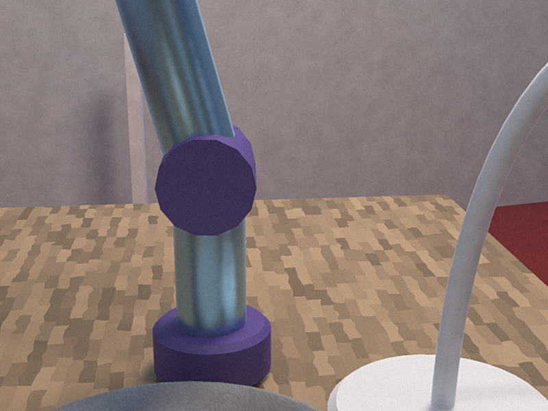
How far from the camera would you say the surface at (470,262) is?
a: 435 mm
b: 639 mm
a: 435 mm
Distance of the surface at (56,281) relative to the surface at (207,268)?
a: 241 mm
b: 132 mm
a: 241 mm
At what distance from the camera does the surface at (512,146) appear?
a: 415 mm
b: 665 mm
a: 415 mm
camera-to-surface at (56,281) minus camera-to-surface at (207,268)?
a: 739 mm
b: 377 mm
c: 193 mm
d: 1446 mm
c: 193 mm
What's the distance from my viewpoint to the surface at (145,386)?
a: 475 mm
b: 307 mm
a: 475 mm
